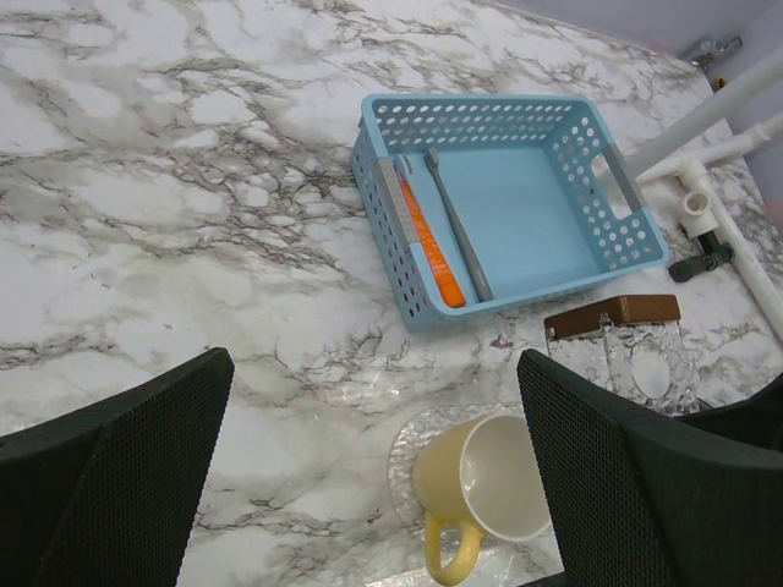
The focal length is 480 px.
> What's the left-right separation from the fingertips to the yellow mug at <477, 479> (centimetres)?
7.6cm right.
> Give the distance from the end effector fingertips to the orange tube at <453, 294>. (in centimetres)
Approx. 30.0cm.
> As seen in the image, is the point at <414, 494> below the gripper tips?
Yes.
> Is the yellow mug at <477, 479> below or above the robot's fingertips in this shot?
Below.
